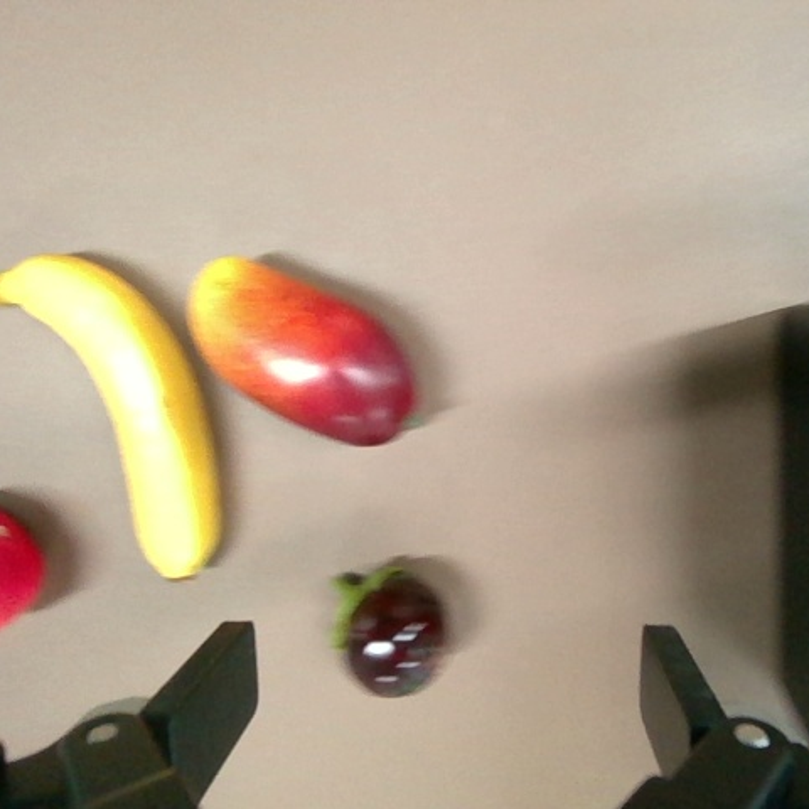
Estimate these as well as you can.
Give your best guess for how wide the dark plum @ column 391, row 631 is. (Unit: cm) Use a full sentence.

For the dark plum @ column 391, row 631, the width is 6.0 cm.

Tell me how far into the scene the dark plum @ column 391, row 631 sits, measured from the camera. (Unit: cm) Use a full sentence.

The dark plum @ column 391, row 631 has a depth from the camera of 32.4 cm.

